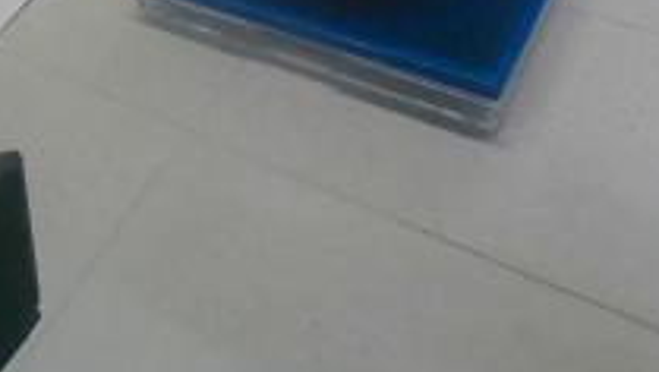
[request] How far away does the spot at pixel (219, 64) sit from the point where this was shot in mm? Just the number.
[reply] 230
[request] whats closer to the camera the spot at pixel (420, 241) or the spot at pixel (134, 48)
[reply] spot at pixel (420, 241)
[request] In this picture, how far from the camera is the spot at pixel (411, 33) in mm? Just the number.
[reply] 206
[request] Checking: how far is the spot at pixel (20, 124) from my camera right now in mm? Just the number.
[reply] 230
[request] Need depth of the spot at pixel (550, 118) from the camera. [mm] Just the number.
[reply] 203
